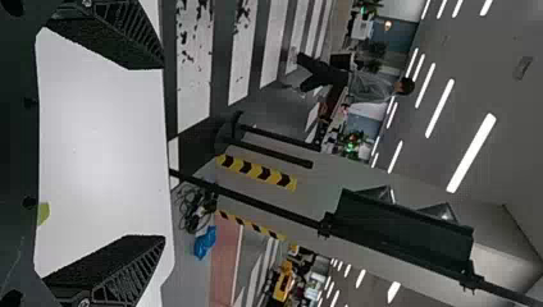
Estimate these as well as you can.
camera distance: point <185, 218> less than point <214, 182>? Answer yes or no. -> yes
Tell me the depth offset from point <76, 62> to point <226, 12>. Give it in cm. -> I'd say 169 cm.
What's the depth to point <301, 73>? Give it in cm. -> Somewhere near 486 cm.
